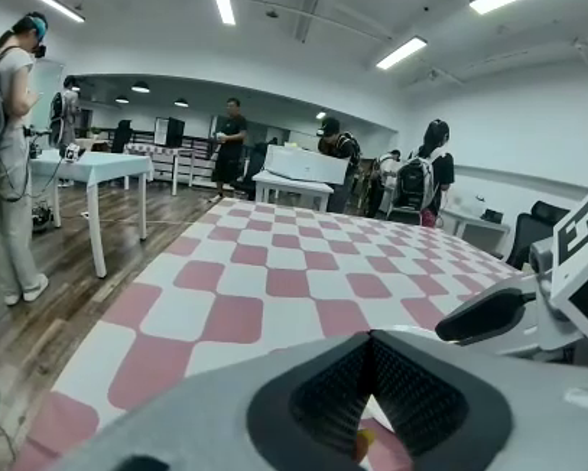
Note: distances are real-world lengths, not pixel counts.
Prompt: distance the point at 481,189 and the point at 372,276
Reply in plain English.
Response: From the point at 481,189 to the point at 372,276 it is 329.8 cm.

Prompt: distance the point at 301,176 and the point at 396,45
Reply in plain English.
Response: From the point at 301,176 to the point at 396,45 it is 333.6 cm.

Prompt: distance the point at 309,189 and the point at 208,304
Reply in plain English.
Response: From the point at 309,189 to the point at 208,304 it is 146.2 cm.

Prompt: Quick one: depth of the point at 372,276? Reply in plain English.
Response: In camera coordinates, the point at 372,276 has a depth of 40.8 cm.

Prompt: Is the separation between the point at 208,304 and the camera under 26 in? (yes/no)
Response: Yes.

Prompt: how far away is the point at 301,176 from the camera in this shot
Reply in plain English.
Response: The point at 301,176 sits 185.7 cm from the camera.

